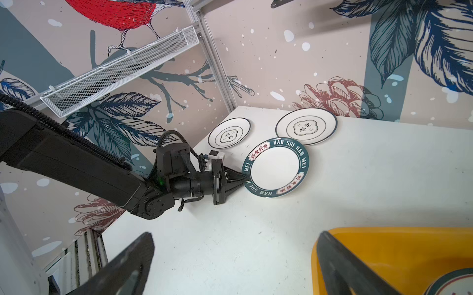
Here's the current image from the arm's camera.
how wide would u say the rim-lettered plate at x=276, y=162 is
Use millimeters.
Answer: 172 mm
